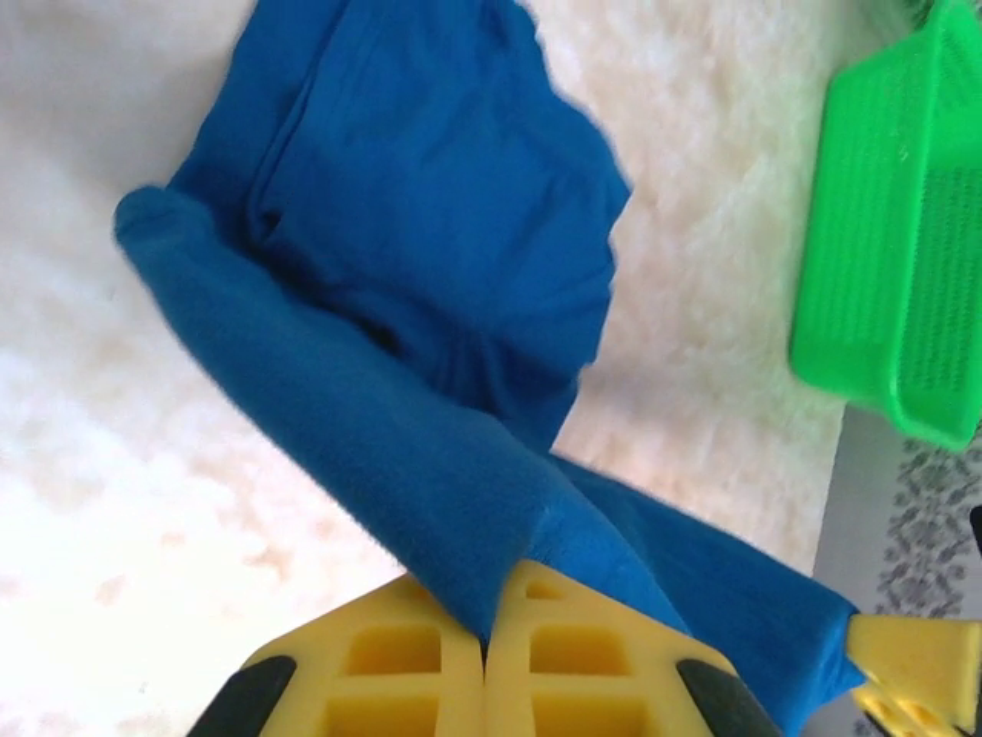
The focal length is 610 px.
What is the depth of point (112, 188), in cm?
22.2
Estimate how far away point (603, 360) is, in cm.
39.5
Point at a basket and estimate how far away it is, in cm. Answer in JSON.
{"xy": [887, 313], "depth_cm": 46.7}
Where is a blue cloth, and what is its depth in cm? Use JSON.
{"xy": [373, 249], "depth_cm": 27.9}
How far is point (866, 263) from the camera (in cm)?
49.3
